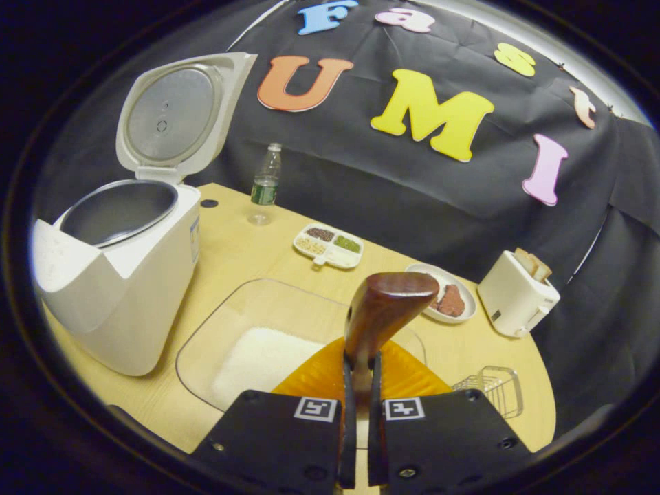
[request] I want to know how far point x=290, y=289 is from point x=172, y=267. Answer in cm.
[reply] Approximately 20.6 cm.
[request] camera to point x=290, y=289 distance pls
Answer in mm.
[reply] Approximately 373 mm.
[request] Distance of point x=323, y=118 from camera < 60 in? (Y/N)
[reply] Y.
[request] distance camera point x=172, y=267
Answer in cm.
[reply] Approximately 21.3 cm.
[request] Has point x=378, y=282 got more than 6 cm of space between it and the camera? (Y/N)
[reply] Y.
